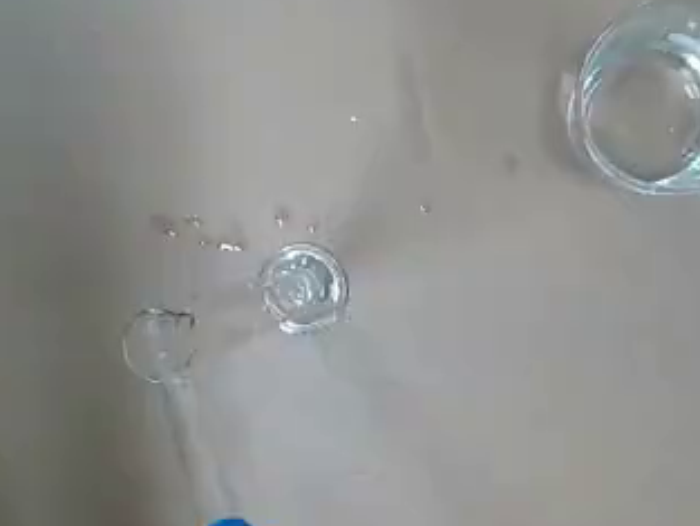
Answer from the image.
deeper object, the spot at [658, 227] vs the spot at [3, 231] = spot at [3, 231]
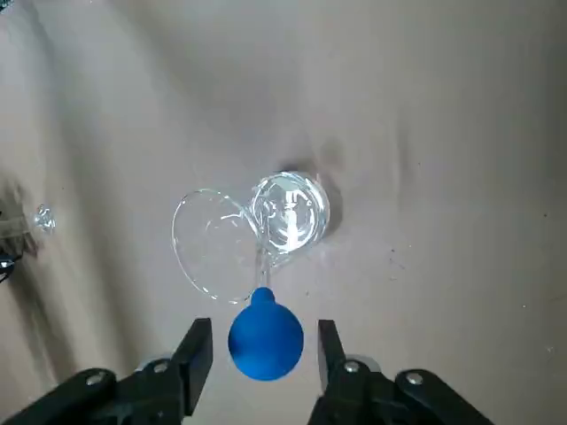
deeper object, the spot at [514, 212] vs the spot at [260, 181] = spot at [260, 181]
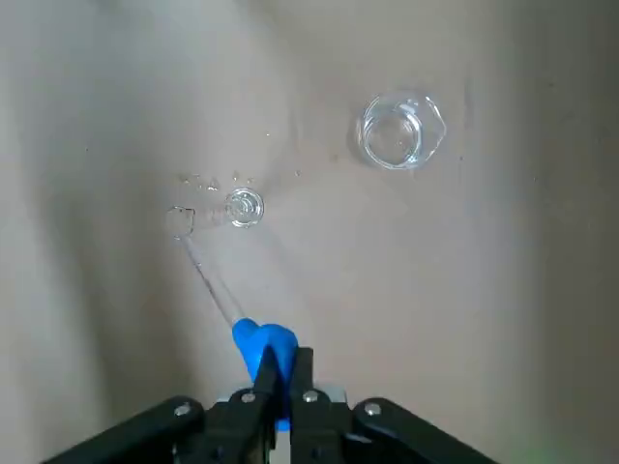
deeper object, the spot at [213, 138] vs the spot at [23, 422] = spot at [23, 422]
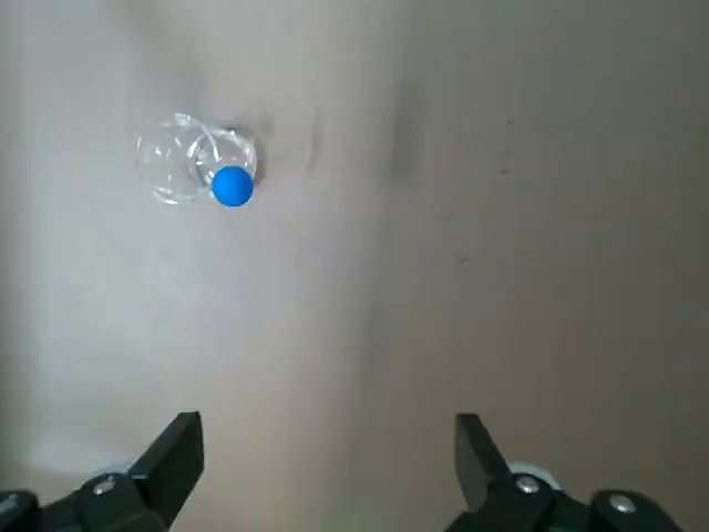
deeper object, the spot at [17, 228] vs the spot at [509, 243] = spot at [17, 228]
